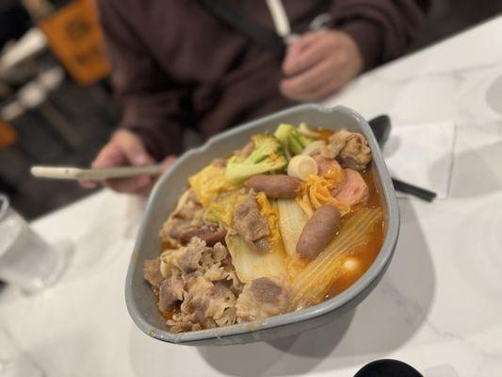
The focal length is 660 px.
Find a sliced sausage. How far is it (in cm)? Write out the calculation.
Position in the image: (318, 231)
Edge pixels: (302, 257), (333, 206)
Size in pixels = √((333 − 302)² + (257 − 206)²) = 60 px
Real size ≈ 4.6 cm
Depth = focal length × real size ÷ size in pixels = 660 × 4.6 ÷ 60 = 50.6 cm
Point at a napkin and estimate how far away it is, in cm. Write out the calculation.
Position in the image: (422, 155)
Edge pixels: (394, 127), (449, 183)
Size in pixels = √((449 − 394)² + (183 − 127)²) = 78 px
Real size ≈ 7.5 cm
Depth = focal length × real size ÷ size in pixels = 660 × 7.5 ÷ 78 = 63.5 cm
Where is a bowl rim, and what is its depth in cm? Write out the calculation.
Position in the image: (289, 315)
Edge pixels: (135, 322), (389, 177)
Size in pixels = √((389 − 135)² + (322 − 177)²) = 292 px
Real size ≈ 21.5 cm
Depth = focal length × real size ÷ size in pixels = 660 × 21.5 ÷ 292 = 48.6 cm
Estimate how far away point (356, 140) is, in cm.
54.4
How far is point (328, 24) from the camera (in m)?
0.870
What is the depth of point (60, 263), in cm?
74.1
